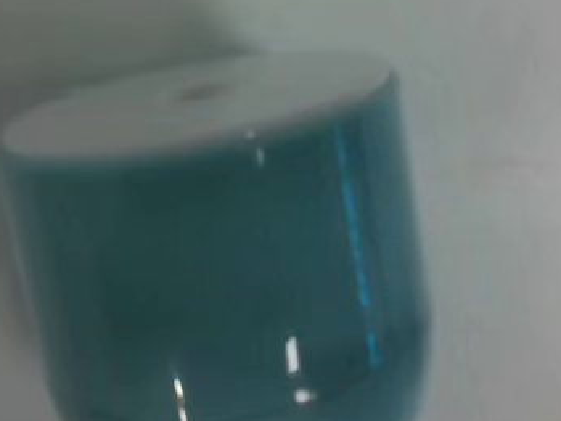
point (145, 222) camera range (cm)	11.3
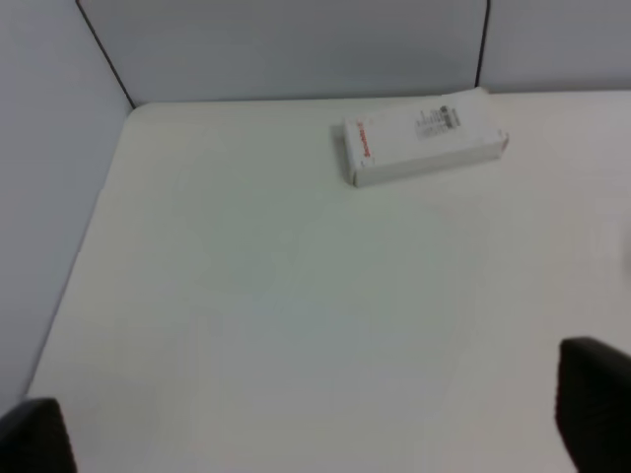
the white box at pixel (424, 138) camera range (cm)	60.2
